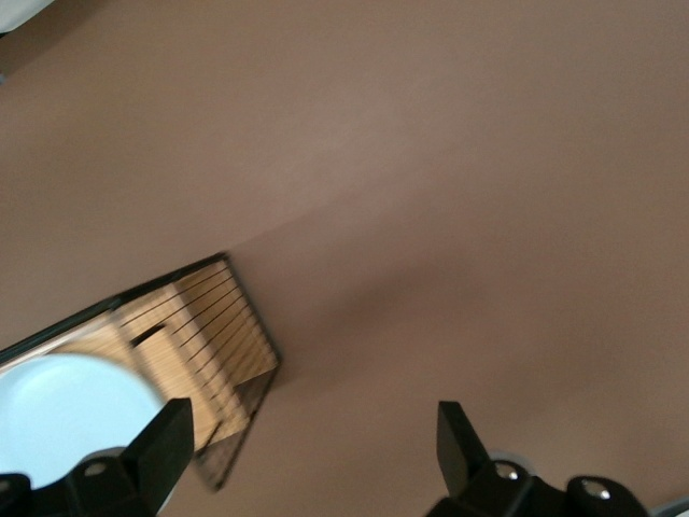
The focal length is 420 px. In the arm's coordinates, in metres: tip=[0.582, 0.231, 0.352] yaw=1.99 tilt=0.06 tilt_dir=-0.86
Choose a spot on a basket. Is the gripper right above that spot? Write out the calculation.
Basket: pixel (183, 335)
Where the gripper would land: (352, 269)
Gap right in the picture ~ -0.151 m
Gap up in the picture ~ -0.038 m
Picture right, in the arm's axes = (cos(yaw), sin(yaw)) = (cos(1.99), sin(1.99)) = (-0.407, 0.913)
Picture up, in the arm's axes = (-sin(yaw), cos(yaw)) = (-0.913, -0.407)
Move = gap right * picture right + gap up * picture up = -0.151 * (-0.407, 0.913) + (-0.038) * (-0.913, -0.407) = (0.096, -0.122) m
Target = tip + move = (0.582, 0.231) + (0.096, -0.122) = (0.678, 0.109) m
Length of the move = sqrt(0.096**2 + (-0.122)**2) = 0.155 m
Lined up (within 0.02 m)? 0.155 >= 0.02, so no
